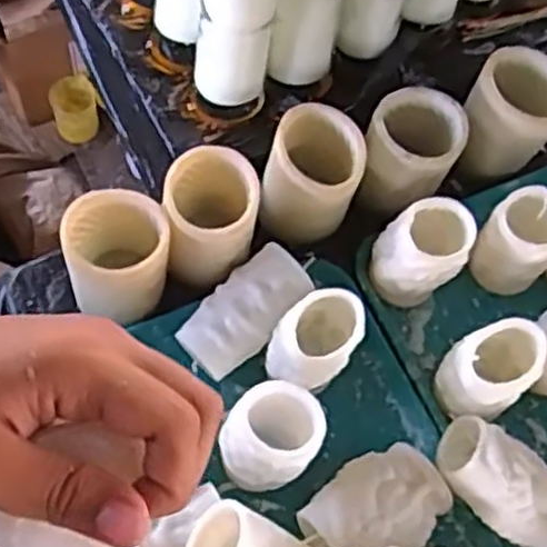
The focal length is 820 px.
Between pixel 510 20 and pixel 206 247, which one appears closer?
pixel 206 247

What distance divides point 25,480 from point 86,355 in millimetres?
45

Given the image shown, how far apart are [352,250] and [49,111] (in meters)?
0.660

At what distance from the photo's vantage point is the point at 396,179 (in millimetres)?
741

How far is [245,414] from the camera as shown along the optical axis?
60.3 cm

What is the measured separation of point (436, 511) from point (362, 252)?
23.4 cm

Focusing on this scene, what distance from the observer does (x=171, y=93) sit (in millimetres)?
782

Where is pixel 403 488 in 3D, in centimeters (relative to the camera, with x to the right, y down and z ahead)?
(9.9, 16.5, 65.6)

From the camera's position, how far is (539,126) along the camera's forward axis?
772 millimetres

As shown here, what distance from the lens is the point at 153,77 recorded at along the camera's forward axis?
79.3 cm

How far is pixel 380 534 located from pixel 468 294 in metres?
0.256

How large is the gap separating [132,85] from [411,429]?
1.365ft

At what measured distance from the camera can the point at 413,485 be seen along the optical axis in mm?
658

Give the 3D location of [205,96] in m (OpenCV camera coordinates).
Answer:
(-0.065, -0.168, 0.761)

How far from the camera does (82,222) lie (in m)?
0.671

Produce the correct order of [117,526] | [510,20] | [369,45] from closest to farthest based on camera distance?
[117,526] → [369,45] → [510,20]

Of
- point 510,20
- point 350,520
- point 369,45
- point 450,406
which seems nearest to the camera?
point 350,520

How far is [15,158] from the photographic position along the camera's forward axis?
1246mm

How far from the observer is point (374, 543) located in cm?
62.8

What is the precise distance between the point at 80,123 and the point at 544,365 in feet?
2.635

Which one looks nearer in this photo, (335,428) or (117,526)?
(117,526)

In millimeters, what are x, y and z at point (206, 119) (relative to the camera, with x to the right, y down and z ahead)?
(-65, -149, 776)
